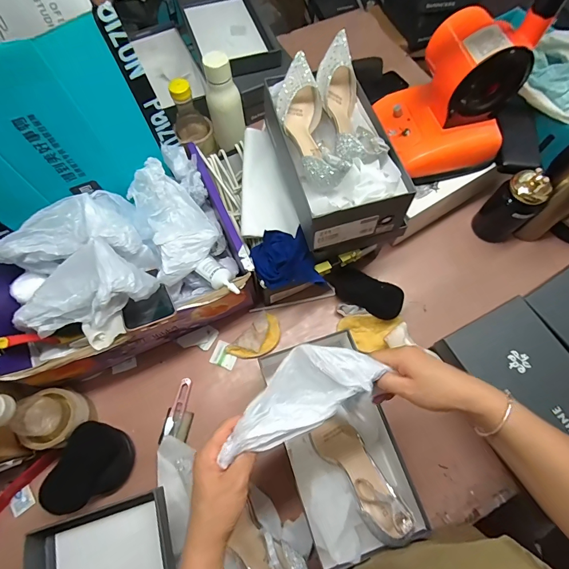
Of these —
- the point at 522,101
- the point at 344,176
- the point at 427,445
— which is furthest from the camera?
the point at 522,101

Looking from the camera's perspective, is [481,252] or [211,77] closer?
[211,77]

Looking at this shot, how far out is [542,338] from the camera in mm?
555

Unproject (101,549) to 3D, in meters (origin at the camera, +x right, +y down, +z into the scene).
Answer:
(-0.257, 0.373, 0.485)

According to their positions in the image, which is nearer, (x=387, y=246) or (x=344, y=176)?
(x=344, y=176)

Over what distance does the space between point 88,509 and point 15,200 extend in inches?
20.24

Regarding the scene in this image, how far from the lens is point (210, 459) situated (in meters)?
0.360

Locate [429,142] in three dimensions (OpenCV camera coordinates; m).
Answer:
(0.253, -0.249, 0.605)

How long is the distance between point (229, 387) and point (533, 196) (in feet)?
2.079

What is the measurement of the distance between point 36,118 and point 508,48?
26.69 inches

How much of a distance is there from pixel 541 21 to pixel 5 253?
0.846m

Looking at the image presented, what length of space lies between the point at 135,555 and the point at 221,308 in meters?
0.383

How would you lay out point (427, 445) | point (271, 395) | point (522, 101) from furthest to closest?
point (522, 101), point (427, 445), point (271, 395)

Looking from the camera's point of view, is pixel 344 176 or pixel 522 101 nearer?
pixel 344 176

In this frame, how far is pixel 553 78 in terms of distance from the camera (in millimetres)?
662

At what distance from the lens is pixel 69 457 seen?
20.71 inches

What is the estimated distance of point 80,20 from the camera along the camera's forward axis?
0.439m

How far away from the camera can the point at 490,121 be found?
0.605 metres

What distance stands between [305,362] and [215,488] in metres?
0.158

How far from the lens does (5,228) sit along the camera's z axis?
624 millimetres

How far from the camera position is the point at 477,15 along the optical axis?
0.532 metres

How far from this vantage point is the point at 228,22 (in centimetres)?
84.8

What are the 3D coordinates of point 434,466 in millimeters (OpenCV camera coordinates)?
(244, 297, 563)
